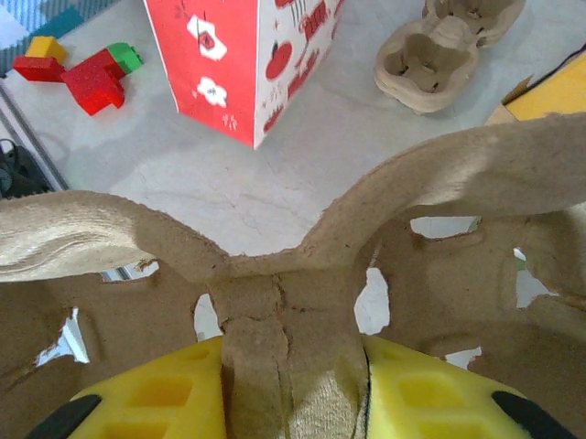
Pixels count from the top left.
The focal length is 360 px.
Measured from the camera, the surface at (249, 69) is 33 centimetres away.
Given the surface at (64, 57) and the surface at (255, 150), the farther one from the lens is the surface at (64, 57).
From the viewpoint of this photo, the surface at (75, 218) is 7 centimetres away.
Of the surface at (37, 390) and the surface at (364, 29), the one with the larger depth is the surface at (364, 29).
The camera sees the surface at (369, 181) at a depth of 7 centimetres.
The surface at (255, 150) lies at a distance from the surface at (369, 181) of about 42 centimetres.
